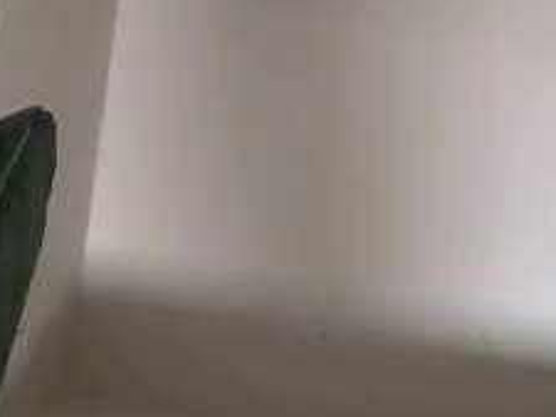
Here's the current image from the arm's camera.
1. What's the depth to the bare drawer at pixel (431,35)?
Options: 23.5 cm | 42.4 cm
42.4 cm
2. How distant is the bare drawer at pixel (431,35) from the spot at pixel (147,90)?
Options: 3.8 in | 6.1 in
6.1 in
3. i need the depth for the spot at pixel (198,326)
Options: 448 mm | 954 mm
448 mm
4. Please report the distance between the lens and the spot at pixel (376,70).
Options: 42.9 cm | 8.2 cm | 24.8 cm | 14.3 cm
42.9 cm
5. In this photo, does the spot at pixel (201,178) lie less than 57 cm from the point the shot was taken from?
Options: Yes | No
Yes
